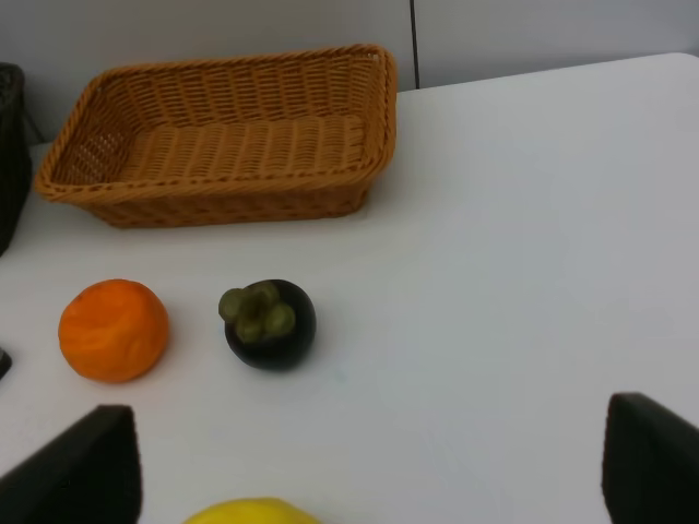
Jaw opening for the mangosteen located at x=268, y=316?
6.0 cm

